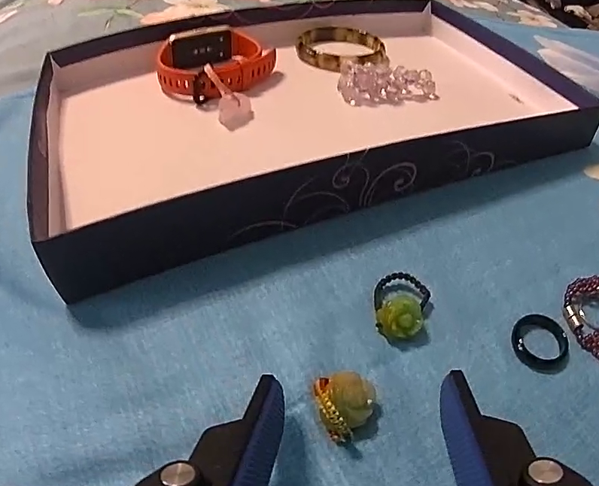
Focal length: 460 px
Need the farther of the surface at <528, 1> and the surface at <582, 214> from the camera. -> the surface at <528, 1>
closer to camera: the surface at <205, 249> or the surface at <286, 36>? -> the surface at <205, 249>
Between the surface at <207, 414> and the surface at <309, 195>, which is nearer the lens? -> the surface at <207, 414>
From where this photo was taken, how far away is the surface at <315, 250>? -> 17.6 centimeters
